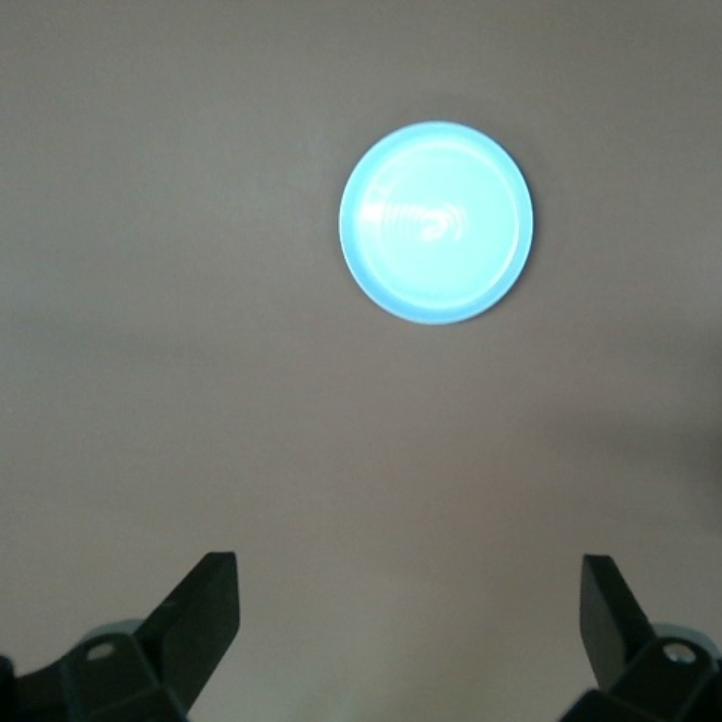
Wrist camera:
Only counting the approach direction, the light blue plate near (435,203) is forward of the fingertip plane by 41.0 cm.
For the arm to point straight at the light blue plate, its up/down shift in the gripper's own frame is 18.3 cm up.
